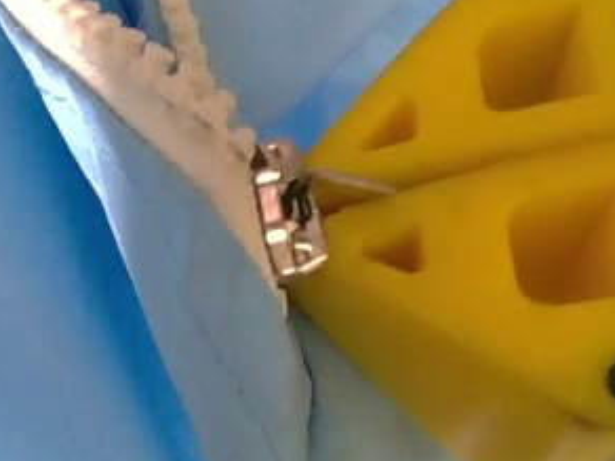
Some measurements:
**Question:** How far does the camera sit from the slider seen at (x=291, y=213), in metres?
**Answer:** 0.08 metres

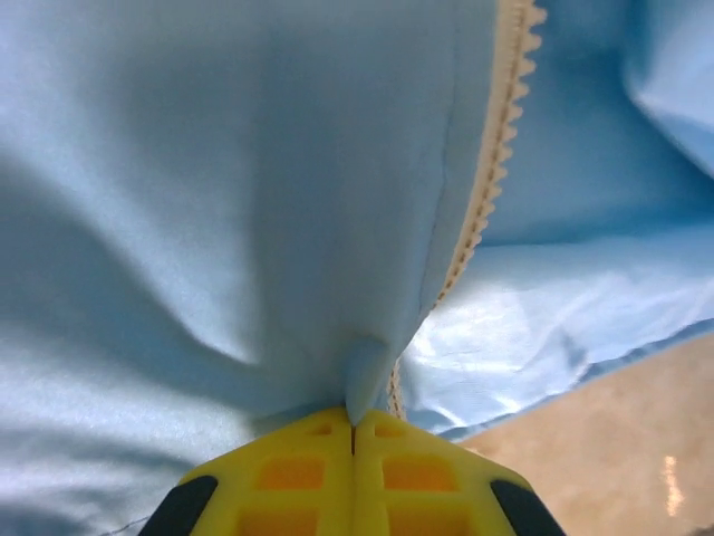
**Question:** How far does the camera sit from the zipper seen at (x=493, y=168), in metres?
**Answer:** 0.11 metres

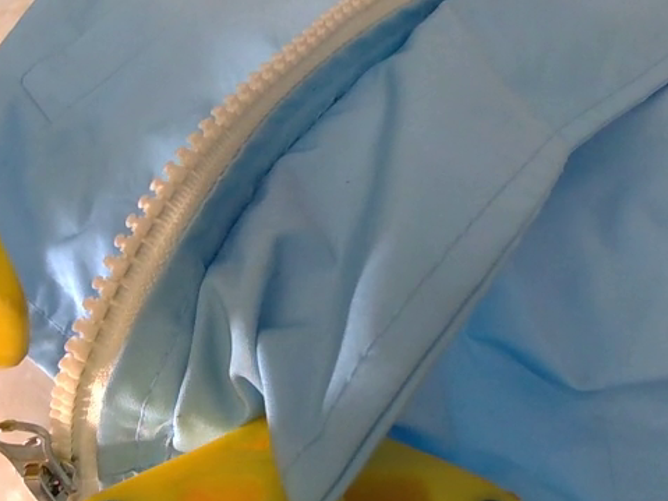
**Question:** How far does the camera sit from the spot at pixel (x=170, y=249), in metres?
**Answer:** 0.08 metres

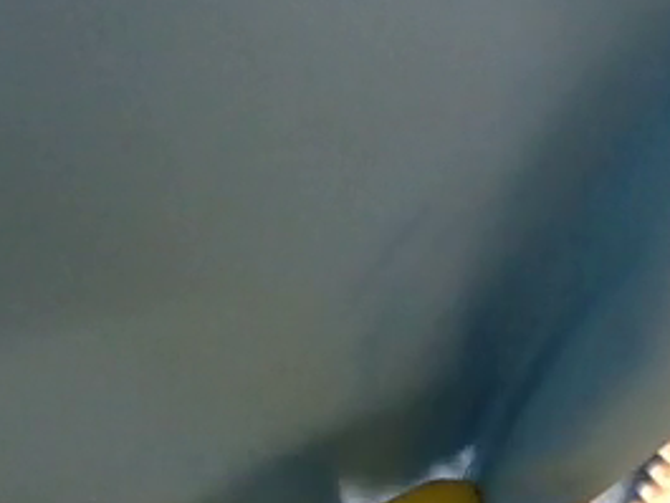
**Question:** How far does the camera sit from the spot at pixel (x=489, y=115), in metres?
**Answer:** 0.09 metres

